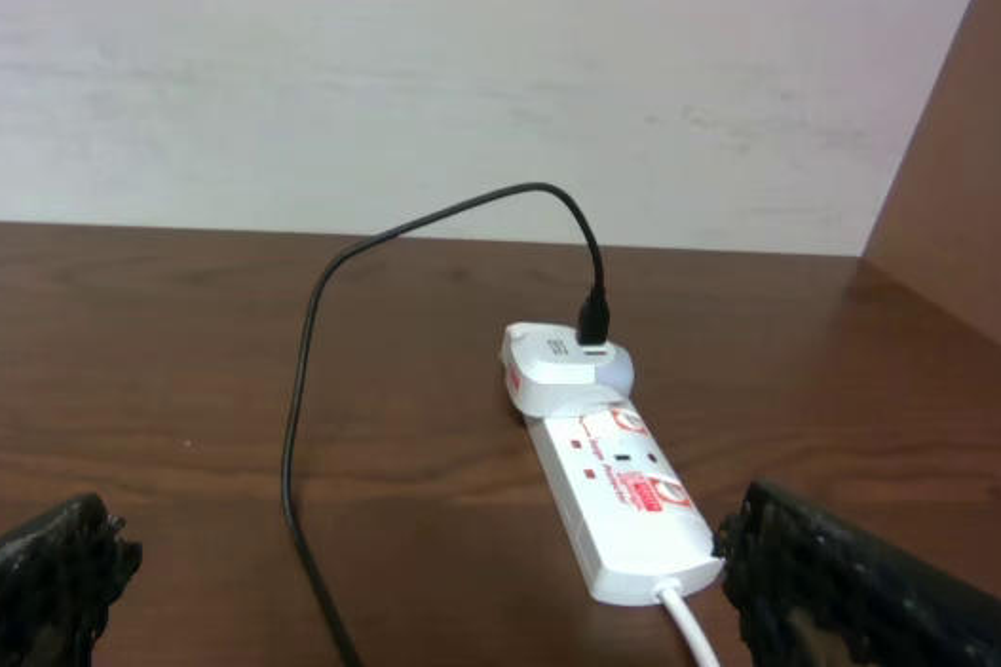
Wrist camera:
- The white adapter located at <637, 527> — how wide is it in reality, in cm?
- Looks like 6.1 cm.
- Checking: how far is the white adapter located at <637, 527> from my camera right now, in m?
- Estimated at 0.285 m.
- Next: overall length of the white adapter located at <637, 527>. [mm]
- Around 154 mm, longest side.
